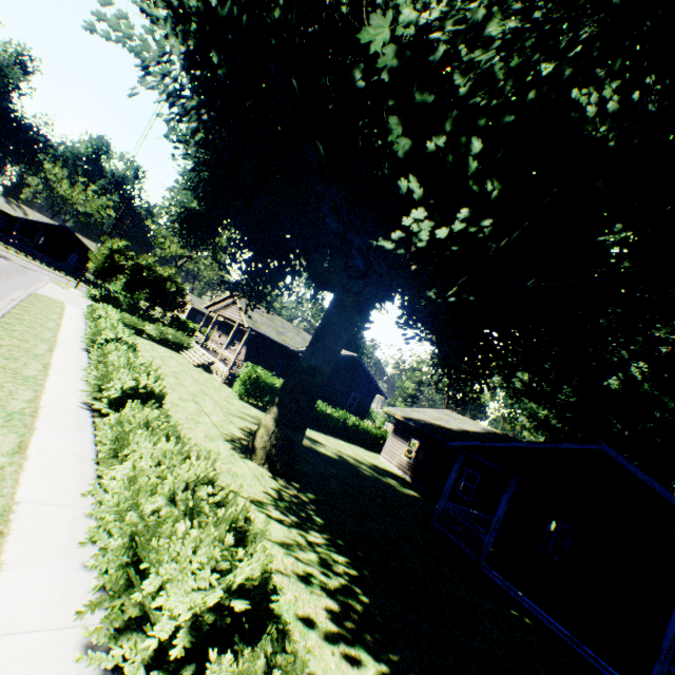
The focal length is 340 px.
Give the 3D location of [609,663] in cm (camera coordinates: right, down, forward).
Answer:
(767, 922, 953)

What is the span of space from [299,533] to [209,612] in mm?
5173

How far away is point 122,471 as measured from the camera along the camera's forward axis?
588cm

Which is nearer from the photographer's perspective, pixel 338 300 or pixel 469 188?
pixel 469 188

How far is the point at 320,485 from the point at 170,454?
323 inches

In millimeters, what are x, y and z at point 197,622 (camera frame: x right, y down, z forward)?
(-1434, 2927, 3463)

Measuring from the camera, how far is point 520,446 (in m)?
12.9

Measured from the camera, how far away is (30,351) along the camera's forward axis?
36.9 feet

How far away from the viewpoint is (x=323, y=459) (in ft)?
55.8

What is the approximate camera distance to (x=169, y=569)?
160 inches

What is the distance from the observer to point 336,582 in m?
7.11

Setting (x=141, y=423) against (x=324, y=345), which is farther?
(x=324, y=345)

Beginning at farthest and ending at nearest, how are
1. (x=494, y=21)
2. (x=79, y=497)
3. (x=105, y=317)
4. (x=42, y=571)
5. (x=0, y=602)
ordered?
(x=105, y=317), (x=494, y=21), (x=79, y=497), (x=42, y=571), (x=0, y=602)

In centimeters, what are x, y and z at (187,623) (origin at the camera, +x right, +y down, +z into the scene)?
(-155, 296, 349)

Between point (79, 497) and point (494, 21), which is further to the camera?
point (494, 21)

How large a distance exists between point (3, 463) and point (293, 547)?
5633 millimetres

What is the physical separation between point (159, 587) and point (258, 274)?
10.3 m

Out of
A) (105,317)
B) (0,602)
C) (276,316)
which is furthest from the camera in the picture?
(276,316)

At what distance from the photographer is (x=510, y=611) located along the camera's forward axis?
10.1 metres

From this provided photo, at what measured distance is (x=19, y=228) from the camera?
54531 mm

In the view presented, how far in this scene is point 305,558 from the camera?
7.42 meters

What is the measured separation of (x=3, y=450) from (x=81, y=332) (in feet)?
46.7

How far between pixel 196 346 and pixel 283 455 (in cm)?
2161
